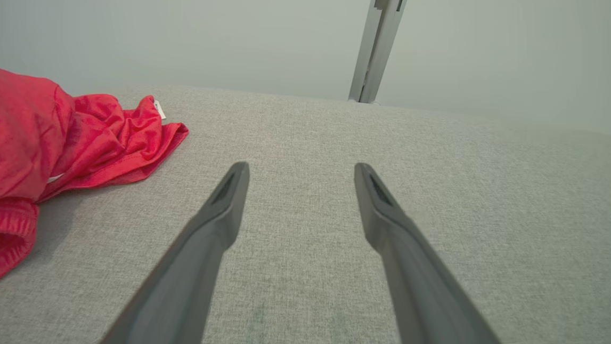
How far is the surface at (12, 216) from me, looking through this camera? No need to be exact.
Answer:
Roughly 14 cm.
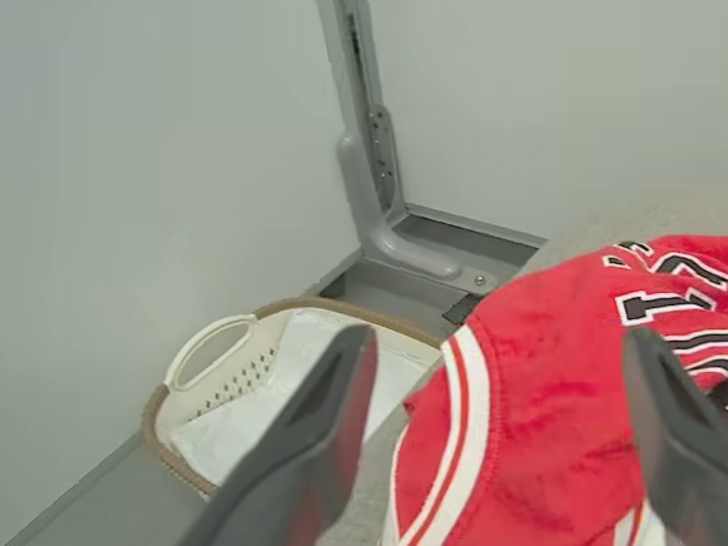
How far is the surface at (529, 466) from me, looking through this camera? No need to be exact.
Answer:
Roughly 19 cm.
